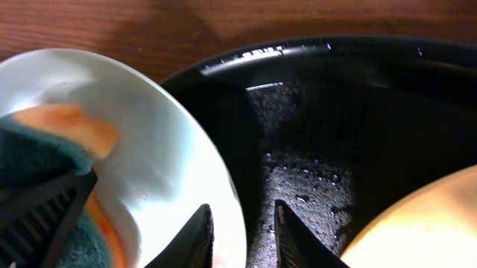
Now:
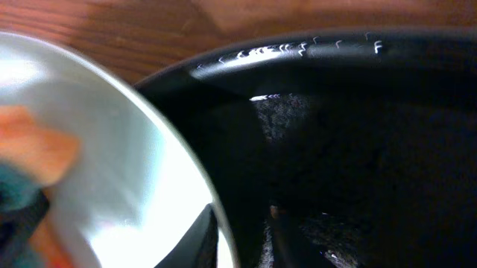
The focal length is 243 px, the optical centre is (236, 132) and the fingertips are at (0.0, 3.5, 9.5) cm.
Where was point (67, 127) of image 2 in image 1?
[106, 121]
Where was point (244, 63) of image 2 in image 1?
[240, 63]
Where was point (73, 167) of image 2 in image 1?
[114, 148]
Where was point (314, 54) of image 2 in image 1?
[288, 54]
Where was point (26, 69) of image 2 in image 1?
[76, 75]
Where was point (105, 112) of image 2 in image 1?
[136, 106]
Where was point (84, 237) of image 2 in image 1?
[123, 205]
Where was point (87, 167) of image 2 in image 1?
[123, 149]
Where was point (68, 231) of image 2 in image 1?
[109, 200]
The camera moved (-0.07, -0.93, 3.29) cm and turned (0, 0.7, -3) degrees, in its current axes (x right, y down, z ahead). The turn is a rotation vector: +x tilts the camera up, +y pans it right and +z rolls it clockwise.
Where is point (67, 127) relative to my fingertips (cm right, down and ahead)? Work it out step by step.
Same point in image 1: (106, 121)
Lens distortion: small
Without the rotation = (106, 121) rotated by (0, -0.7, 3) degrees = (103, 114)
Shift in x = 103 - 67 = 36 px
Pixels from centre = 103 - 236 = -133 px
Depth = (focal length × move right - pixels from centre × move ahead) / shift = (243 × (-0.07) - (-133) × 3.29) / 36 = (-17.01 - (-437.57)) / 36 = 420.56 / 36 = 11.7 cm
Right of the camera = (x - centre x) × depth / focal length = (67 - 236) × 11.7 / 243 = -8.1 cm
Down from the camera = (y - centre y) × depth / focal length = (127 - 132) × 11.7 / 243 = -0.2 cm
Offset = (right, down, depth) - fingertips = (-8.1, -0.2, 11.7) - (0.0, 3.5, 9.5) = (-8.1, -3.7, 2.2) cm
Between the fingers? no
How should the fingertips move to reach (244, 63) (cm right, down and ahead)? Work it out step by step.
Same point in image 1: (240, 63)
Lens distortion: small
Without the rotation = (240, 63) rotated by (0, -0.7, 3) degrees = (241, 63)
Shift in x = 241 - 244 = -3 px, too small to triangulate
Depth by eye ≈ 8.6 cm
Right of the camera = (x - centre x) × depth / focal length = (244 - 236) × 8.6 / 243 = 0.3 cm
Down from the camera = (y - centre y) × depth / focal length = (63 - 132) × 8.6 / 243 = -2.4 cm
Offset = (right, down, depth) - fingertips = (0.3, -2.4, 8.6) - (0.0, 3.5, 9.5) = (0.3, -5.9, -0.9) cm
Between the fingers? no
